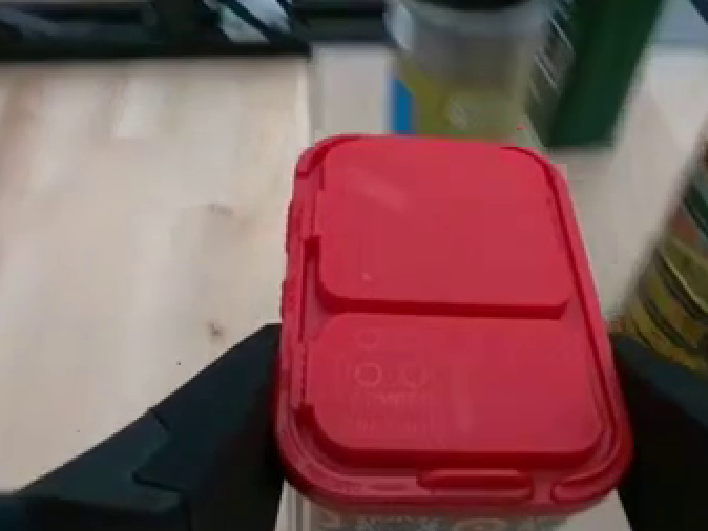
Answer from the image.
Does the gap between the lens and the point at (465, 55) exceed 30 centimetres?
no
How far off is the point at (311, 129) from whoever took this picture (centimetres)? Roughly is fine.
The point at (311, 129) sits about 51 centimetres away.
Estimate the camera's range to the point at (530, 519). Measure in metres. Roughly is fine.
Roughly 0.09 metres.
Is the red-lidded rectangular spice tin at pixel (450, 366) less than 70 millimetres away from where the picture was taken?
no
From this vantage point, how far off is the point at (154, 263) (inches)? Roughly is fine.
Depth: 17 inches.
